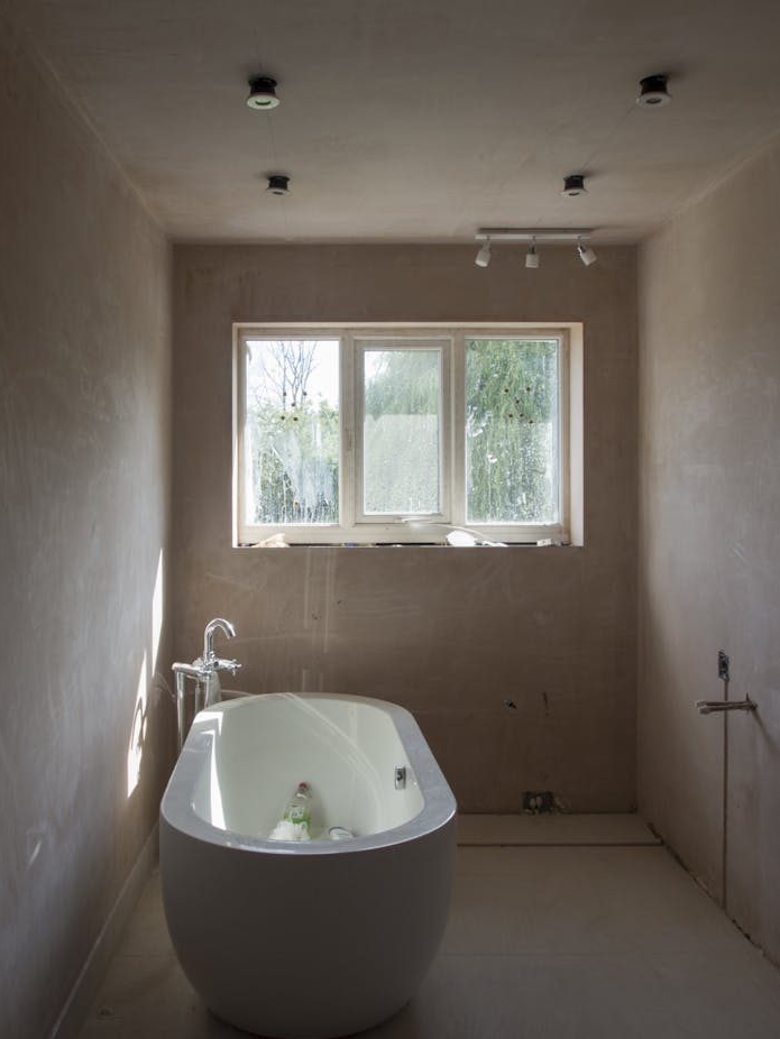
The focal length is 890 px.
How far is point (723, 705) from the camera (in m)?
2.699
